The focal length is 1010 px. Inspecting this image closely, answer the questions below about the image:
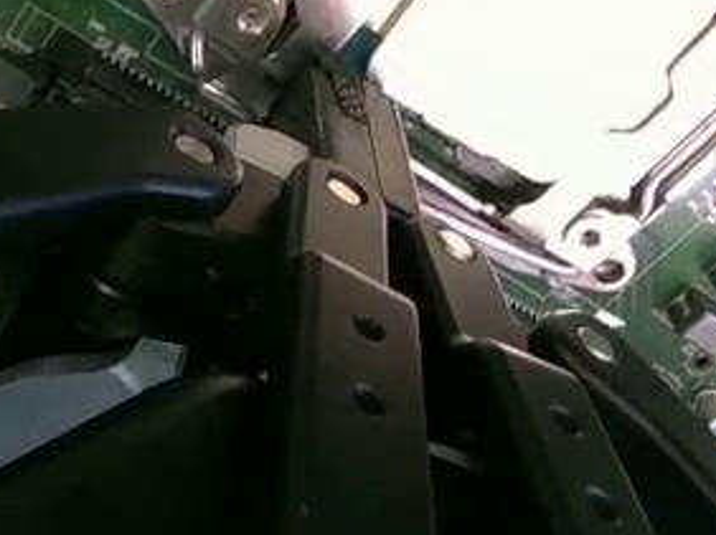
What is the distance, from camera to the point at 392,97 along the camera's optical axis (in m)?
0.154

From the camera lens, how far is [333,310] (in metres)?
0.095

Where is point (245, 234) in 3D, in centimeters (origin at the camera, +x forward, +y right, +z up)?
(11.3, -1.3, 0.4)

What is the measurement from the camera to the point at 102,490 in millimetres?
74

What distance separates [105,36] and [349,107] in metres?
0.041

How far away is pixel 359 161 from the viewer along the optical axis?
134 millimetres

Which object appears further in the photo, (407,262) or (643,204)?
(643,204)

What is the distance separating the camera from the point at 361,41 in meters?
0.149

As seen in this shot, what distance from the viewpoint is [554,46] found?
15.1 centimetres

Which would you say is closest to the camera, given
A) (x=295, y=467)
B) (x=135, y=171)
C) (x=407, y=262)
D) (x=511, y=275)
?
(x=295, y=467)

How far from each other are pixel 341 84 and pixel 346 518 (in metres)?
0.088

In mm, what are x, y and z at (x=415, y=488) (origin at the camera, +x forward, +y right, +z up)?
(80, 4, -17)

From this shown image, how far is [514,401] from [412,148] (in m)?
0.076

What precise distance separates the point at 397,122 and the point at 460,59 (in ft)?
0.044

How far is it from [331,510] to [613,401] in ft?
0.172

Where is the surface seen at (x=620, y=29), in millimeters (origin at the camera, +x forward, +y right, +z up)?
(151, 39, 35)

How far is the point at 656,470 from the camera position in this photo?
11.1 centimetres

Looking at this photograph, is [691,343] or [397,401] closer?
[397,401]

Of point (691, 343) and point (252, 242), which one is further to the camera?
point (691, 343)

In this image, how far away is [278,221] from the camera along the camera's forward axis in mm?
118

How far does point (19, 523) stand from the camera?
68 millimetres

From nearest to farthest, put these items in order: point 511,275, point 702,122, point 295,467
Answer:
point 295,467 → point 702,122 → point 511,275

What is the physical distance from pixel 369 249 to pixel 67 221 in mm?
33
